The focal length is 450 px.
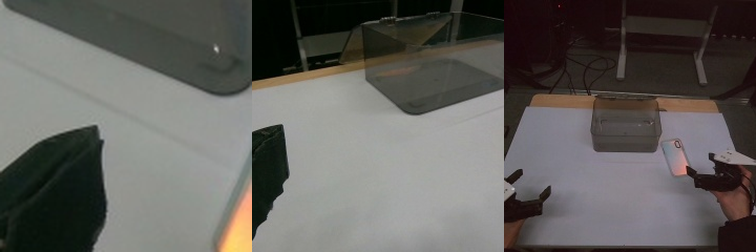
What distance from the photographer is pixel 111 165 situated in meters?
0.268

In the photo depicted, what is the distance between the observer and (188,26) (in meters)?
0.257

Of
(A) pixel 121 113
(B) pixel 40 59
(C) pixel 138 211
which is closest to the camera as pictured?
(C) pixel 138 211

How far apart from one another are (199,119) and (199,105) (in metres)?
0.012

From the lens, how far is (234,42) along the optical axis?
0.253 meters

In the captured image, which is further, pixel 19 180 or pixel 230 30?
pixel 230 30

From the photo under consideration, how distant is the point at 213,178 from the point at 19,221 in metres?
0.190

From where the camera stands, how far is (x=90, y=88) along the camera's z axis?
313mm

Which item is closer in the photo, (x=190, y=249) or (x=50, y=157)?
(x=50, y=157)

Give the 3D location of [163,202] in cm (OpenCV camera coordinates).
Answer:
(2.0, 4.1, 24.4)

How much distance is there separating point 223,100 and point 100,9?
99 millimetres

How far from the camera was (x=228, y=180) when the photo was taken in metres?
0.244

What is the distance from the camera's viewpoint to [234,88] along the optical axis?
280mm

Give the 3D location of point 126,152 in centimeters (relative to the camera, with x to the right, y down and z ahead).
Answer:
(0.1, 1.6, 27.2)

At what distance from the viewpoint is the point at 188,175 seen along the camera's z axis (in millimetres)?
252

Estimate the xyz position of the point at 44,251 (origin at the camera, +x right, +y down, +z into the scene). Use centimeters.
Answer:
(-1.2, 1.9, 7.3)

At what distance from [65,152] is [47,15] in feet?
0.949

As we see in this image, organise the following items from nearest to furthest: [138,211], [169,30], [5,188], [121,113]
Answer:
[5,188]
[138,211]
[169,30]
[121,113]

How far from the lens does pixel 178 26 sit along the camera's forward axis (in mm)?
263

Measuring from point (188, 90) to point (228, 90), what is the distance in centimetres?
2.7

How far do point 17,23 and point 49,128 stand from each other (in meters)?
0.117

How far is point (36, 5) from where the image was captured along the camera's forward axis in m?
0.357

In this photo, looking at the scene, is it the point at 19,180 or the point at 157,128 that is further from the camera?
the point at 157,128
